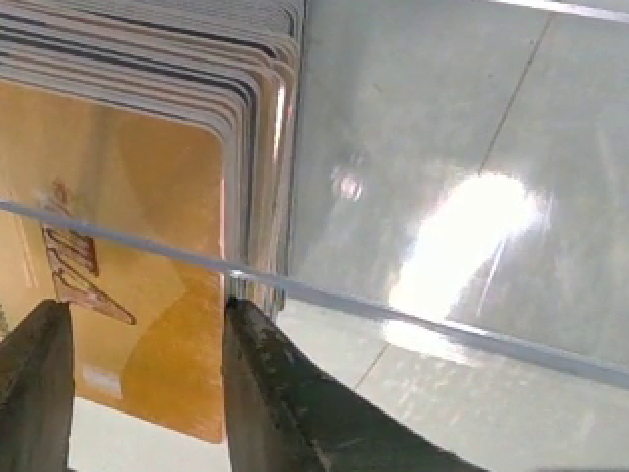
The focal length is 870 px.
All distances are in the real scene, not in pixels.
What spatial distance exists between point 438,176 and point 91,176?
0.068 m

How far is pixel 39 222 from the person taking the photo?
0.134m

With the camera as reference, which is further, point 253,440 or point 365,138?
point 365,138

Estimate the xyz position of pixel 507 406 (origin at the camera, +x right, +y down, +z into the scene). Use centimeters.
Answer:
(4.3, 3.9, 21.3)

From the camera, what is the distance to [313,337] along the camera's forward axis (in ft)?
0.700

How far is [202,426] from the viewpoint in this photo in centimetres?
17.0

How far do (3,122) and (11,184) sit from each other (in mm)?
12

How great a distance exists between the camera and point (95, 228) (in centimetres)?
12.8

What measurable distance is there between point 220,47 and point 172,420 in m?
0.081

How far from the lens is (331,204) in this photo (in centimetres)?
17.7

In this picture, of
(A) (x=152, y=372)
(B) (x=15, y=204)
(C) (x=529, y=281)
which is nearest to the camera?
(B) (x=15, y=204)

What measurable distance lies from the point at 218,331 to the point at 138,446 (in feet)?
0.521

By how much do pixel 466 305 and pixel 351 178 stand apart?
0.040 meters

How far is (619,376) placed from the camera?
0.606 ft

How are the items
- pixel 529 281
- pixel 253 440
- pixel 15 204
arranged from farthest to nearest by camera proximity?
1. pixel 529 281
2. pixel 15 204
3. pixel 253 440

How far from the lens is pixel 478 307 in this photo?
7.44 inches

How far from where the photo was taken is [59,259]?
0.139 meters

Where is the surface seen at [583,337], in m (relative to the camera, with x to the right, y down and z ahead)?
(0.052, 0.020, 0.187)

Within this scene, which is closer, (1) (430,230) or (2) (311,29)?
(2) (311,29)

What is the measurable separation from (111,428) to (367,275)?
133 millimetres

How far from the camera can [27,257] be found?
14.2 cm

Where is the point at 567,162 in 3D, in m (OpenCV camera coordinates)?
(0.041, -0.012, 0.156)

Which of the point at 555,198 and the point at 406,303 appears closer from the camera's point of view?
the point at 555,198
